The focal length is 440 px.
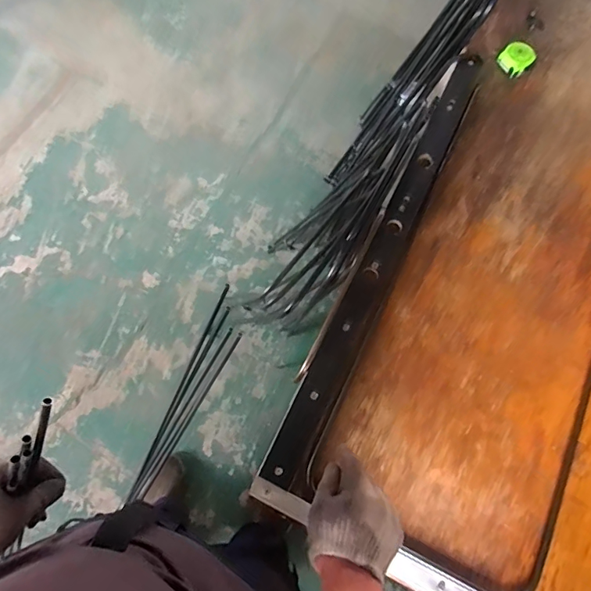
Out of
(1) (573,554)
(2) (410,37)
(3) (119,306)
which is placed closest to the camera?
(1) (573,554)

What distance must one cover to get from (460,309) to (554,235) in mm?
219

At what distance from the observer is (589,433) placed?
2.215 feet

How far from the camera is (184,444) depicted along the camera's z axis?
4.591 feet

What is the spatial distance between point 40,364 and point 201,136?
103.5 cm

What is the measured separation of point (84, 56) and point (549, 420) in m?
2.081

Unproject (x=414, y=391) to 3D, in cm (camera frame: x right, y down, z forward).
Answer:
(18.8, 15.1, 69.6)

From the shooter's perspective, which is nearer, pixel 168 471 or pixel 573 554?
pixel 573 554

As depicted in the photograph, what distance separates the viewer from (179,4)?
75.22 inches

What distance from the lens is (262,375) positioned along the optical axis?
4.918 feet

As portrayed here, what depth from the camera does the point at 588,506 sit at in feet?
2.077

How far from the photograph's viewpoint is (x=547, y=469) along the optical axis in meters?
0.649

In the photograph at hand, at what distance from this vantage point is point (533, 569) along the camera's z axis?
610mm

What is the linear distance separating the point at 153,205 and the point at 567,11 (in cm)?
136.8

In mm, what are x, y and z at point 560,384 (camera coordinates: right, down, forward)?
(412, 138, 687)

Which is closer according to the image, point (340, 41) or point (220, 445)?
point (220, 445)

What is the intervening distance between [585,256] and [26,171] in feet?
6.098

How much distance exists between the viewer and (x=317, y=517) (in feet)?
1.707

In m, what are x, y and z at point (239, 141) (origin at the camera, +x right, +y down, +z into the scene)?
(-0.223, -0.613, 1.761)

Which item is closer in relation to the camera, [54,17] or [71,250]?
[71,250]

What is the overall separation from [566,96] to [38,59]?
6.519 ft

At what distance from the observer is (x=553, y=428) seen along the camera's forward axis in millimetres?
666

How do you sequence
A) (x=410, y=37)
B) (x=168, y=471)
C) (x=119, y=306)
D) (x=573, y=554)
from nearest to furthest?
(x=573, y=554), (x=168, y=471), (x=119, y=306), (x=410, y=37)
